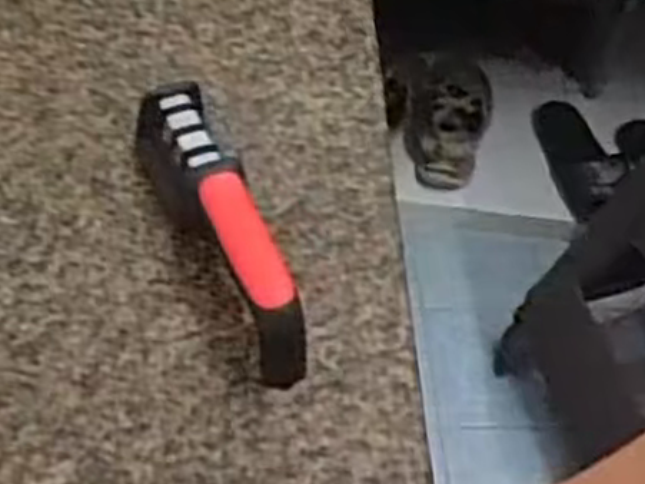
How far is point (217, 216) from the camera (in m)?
0.673
